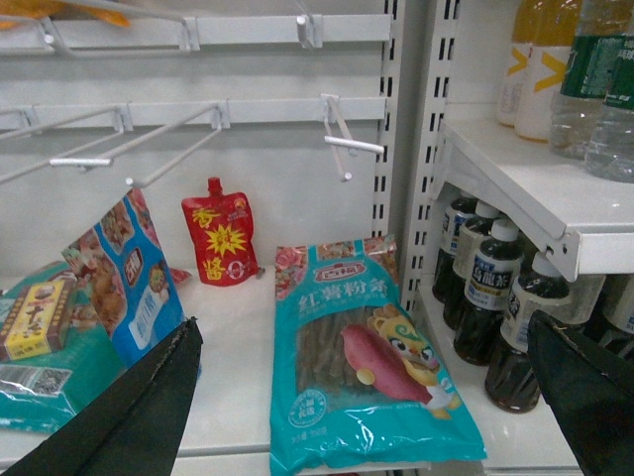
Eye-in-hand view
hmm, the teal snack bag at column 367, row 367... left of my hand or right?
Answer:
Right.
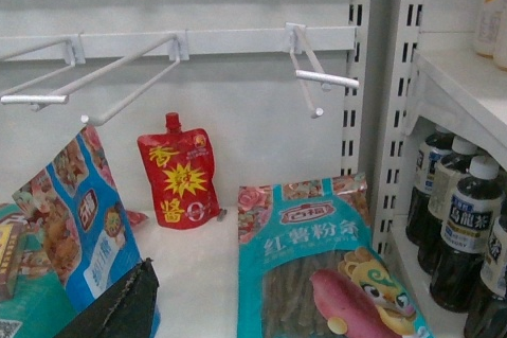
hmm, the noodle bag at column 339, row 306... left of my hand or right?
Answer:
Right.
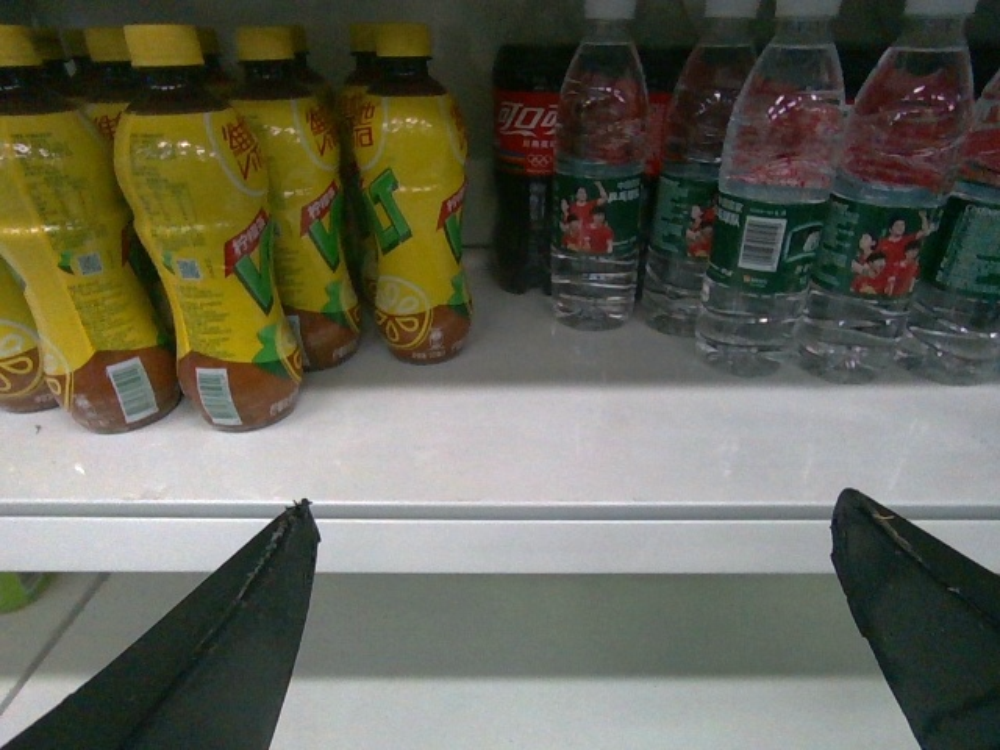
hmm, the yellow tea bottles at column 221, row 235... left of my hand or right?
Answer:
Left.
